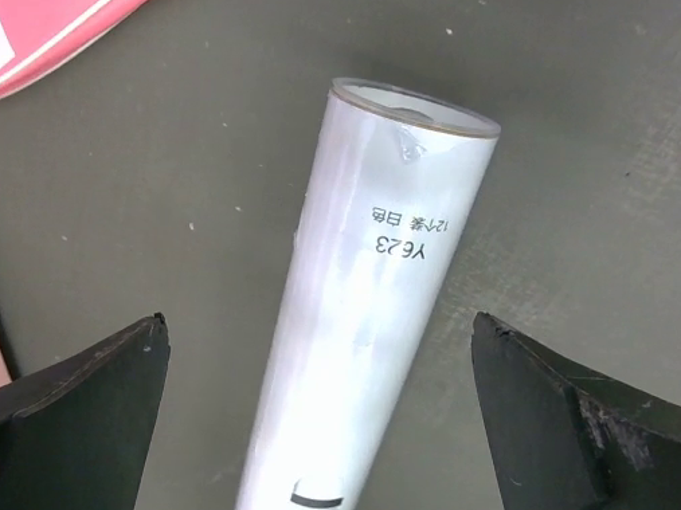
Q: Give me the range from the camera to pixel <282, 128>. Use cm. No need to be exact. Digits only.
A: 26
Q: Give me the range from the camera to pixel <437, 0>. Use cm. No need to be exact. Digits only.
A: 22
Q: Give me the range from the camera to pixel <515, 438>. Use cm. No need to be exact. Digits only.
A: 12
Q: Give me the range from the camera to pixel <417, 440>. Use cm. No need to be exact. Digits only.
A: 29
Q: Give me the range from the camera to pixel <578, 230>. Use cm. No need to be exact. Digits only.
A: 23
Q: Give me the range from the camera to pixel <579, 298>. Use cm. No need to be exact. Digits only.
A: 23
